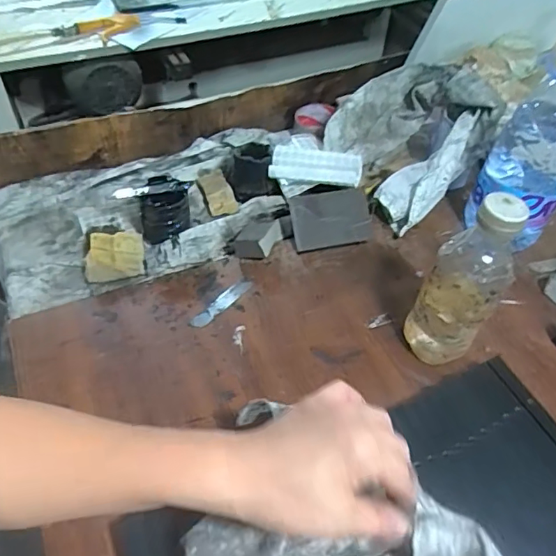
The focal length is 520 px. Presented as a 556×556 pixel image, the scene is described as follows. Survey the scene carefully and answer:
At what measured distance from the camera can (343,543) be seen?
1.101ft

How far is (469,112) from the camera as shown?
2.266 feet

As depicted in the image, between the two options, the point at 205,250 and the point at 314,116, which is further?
the point at 314,116

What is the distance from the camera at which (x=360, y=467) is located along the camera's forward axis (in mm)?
299

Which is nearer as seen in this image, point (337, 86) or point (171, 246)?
point (171, 246)

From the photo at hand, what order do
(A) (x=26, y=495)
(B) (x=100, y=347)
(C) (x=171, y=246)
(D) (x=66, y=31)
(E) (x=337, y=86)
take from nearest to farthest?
(A) (x=26, y=495) → (B) (x=100, y=347) → (C) (x=171, y=246) → (E) (x=337, y=86) → (D) (x=66, y=31)

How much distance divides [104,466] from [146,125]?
1.841 feet

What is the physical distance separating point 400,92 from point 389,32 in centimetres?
110.5

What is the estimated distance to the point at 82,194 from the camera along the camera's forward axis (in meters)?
0.738

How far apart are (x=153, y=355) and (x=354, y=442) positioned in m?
0.328

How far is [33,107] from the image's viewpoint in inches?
54.73

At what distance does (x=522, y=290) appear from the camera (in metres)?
0.670

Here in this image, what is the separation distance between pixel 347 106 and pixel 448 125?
144mm

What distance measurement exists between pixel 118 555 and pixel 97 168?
530 millimetres

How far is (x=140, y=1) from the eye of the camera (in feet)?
3.531

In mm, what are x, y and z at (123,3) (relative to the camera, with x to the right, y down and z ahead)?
(-327, -584, 1104)

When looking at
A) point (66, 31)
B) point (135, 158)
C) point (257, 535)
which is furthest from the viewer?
point (66, 31)

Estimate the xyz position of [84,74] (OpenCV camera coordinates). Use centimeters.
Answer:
(-41.4, -43.6, 111.3)

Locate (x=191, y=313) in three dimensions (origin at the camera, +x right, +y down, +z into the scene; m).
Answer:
(-0.102, 0.042, 0.618)

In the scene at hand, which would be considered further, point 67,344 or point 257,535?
point 67,344

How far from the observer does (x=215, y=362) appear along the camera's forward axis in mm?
576

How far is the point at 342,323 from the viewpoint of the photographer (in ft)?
2.018

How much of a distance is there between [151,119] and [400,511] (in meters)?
0.619
